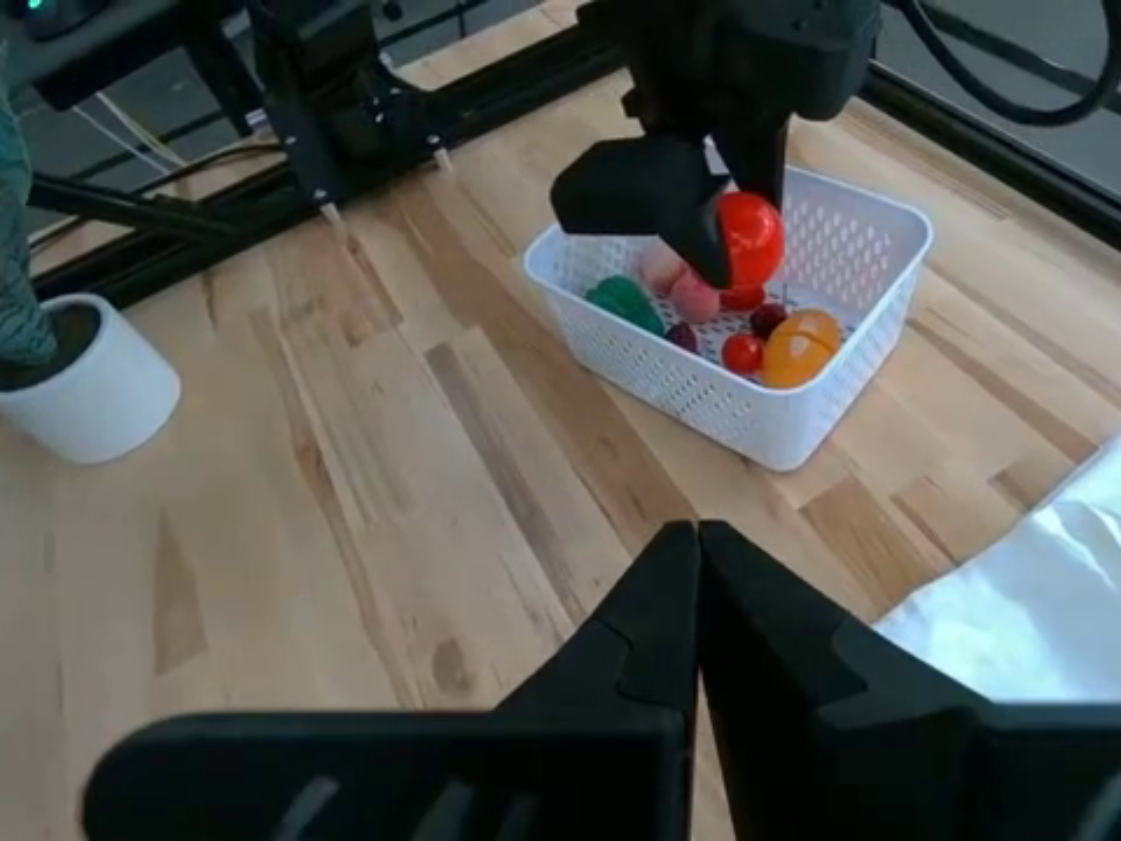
Question: If only the left half of the picture were kept, would the red ball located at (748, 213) be cropped out?
Answer: yes

Question: Moving the red ball the least distance sideways to touch a side border, which border, right or left, would it touch?
Answer: right

